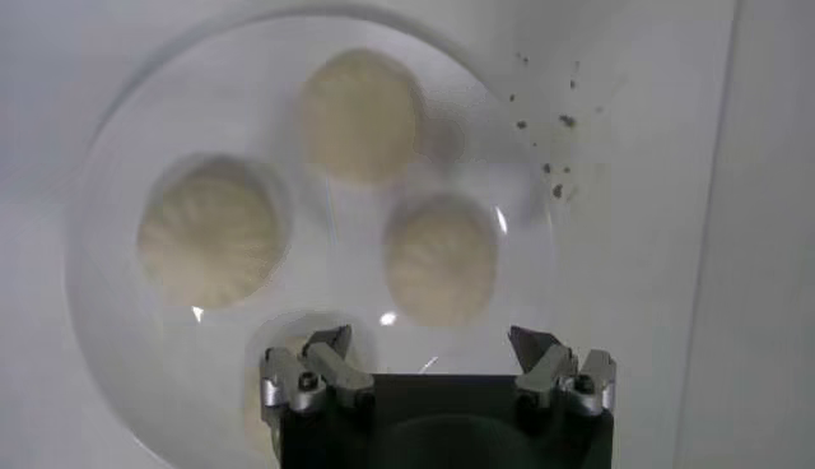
Width of the baozi @ 439,255 please.

About 3.4 inches

Distance of the plate @ 129,357 relative to the baozi @ 439,255?

About 8.6 inches

